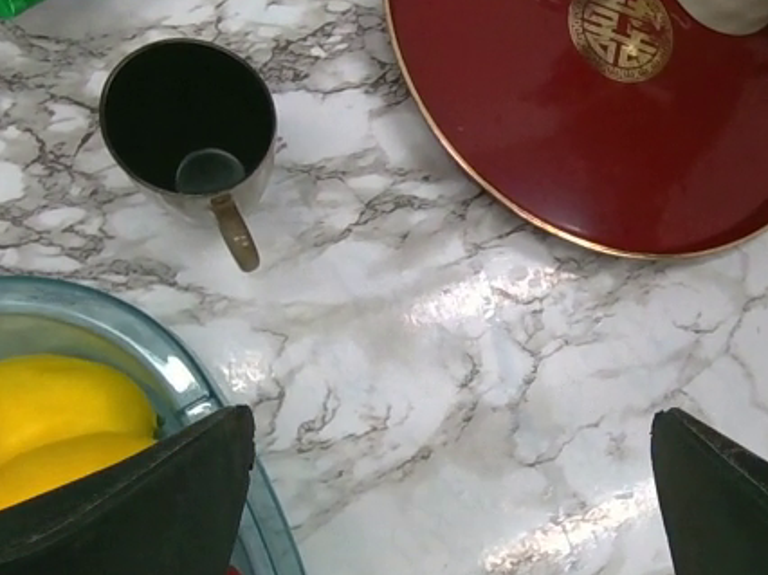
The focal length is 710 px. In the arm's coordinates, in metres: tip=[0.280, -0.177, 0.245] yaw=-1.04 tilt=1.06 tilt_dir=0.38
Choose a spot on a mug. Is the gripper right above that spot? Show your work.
Mug: at (184, 109)
Going straight down, the gripper lands at: (354, 442)
Gap right in the picture: about -0.085 m
Gap up in the picture: about 0.150 m
Picture right, in the arm's axes = (cos(yaw), sin(yaw)) = (cos(-1.04), sin(-1.04)) = (0.506, -0.862)
Picture up, in the arm's axes = (-sin(yaw), cos(yaw)) = (0.862, 0.506)
Move = gap right * picture right + gap up * picture up = -0.085 * (0.506, -0.862) + 0.150 * (0.862, 0.506) = (0.086, 0.149) m
New position = tip + move = (0.280, -0.177) + (0.086, 0.149) = (0.366, -0.028) m
Length of the move = sqrt(0.086^2 + 0.149^2) = 0.172 m
Lined up (within 0.02 m)? 0.172 >= 0.02, so no
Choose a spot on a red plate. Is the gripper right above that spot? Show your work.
Red plate: at (642, 132)
Going straight down, the gripper lands at: (354, 442)
Gap right in the picture: about 0.167 m
Gap up in the picture: about 0.186 m
Picture right, in the arm's axes = (cos(yaw), sin(yaw)) = (cos(-1.04), sin(-1.04)) = (0.506, -0.862)
Picture up, in the arm's axes = (-sin(yaw), cos(yaw)) = (0.862, 0.506)
Move = gap right * picture right + gap up * picture up = 0.167 * (0.506, -0.862) + 0.186 * (0.862, 0.506) = (0.245, -0.050) m
New position = tip + move = (0.280, -0.177) + (0.245, -0.050) = (0.525, -0.227) m
Length of the move = sqrt(0.245^2 + (-0.050)^2) = 0.250 m
Lined up (within 0.02 m)? 0.250 >= 0.02, so no
